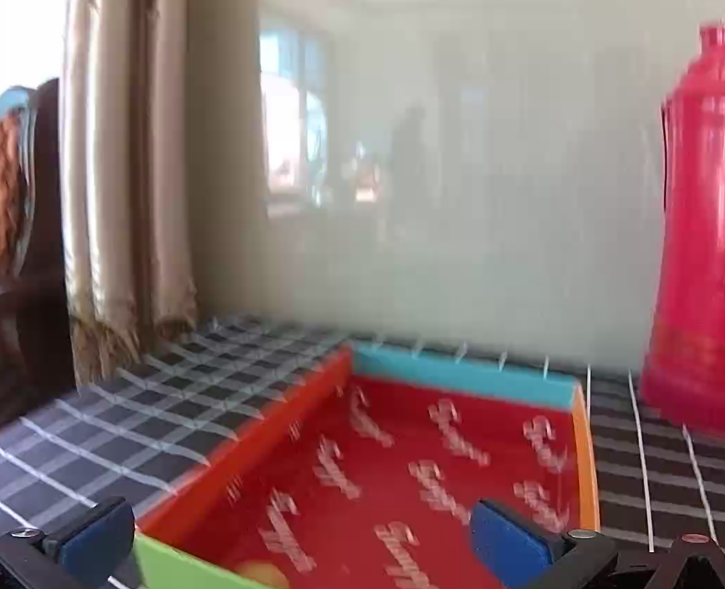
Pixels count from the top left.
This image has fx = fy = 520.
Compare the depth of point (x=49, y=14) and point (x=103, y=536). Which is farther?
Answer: I think point (x=49, y=14).
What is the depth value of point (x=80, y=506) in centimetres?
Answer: The camera is 24.9 cm from point (x=80, y=506).
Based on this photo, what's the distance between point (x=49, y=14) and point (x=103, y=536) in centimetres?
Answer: Approximately 122.6 cm.
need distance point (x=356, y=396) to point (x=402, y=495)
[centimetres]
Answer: Close to 10.2 cm.
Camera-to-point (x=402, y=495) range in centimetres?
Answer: 28.4 cm from the camera.
